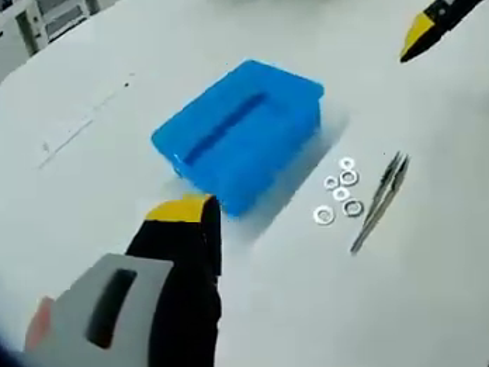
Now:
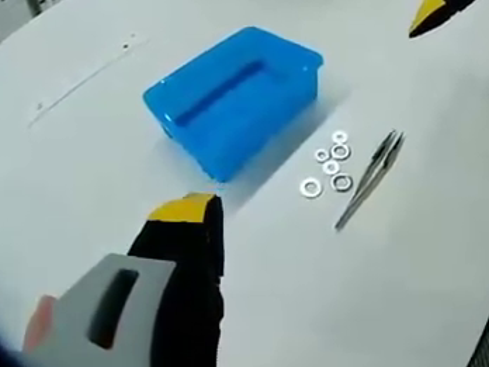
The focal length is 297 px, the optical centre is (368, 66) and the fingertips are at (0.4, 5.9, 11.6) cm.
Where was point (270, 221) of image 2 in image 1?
[286, 250]
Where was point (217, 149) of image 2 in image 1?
[226, 185]
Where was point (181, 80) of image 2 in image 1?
[187, 119]
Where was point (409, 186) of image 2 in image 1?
[417, 207]
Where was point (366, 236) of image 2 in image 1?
[379, 259]
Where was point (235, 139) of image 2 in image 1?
[243, 174]
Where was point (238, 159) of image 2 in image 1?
[249, 193]
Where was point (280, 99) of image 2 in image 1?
[283, 130]
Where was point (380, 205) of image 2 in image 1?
[390, 228]
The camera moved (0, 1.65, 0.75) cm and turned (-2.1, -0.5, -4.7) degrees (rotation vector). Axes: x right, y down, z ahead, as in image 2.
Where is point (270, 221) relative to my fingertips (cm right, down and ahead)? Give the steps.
Same point in image 1: (286, 250)
Lens distortion: too large to triangulate
Estimated depth ≈ 21.1 cm
Right of the camera ≈ -8.1 cm
Down from the camera ≈ 12.7 cm
From the fingertips = (right, down, depth) - fingertips = (-8.1, 12.7, 21.1) - (0.4, 5.9, 11.6) = (-8.5, 6.8, 9.5) cm
Between the fingers? no
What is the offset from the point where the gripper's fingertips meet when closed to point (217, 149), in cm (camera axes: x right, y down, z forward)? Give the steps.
Same point in image 1: (226, 185)
Lens distortion: too large to triangulate
Estimated depth ≈ 20.7 cm
Right of the camera ≈ -12.0 cm
Down from the camera ≈ 6.6 cm
From the fingertips = (right, down, depth) - fingertips = (-12.0, 6.6, 20.7) - (0.4, 5.9, 11.6) = (-12.4, 0.7, 9.1) cm
Between the fingers? no
